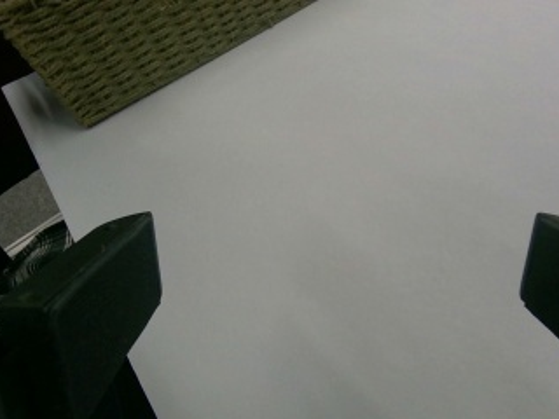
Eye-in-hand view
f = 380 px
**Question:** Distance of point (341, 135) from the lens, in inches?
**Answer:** About 12.5 inches

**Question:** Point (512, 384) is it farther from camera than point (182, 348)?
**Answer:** No

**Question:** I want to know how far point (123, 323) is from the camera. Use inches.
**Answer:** About 3.1 inches

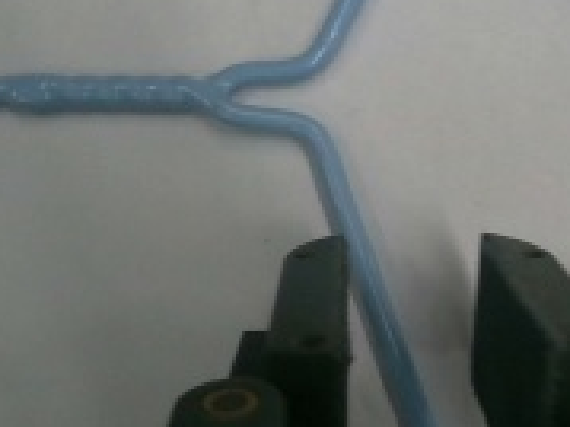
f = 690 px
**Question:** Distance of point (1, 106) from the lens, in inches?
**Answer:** About 5.1 inches

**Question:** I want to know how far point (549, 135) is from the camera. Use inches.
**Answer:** About 4.7 inches

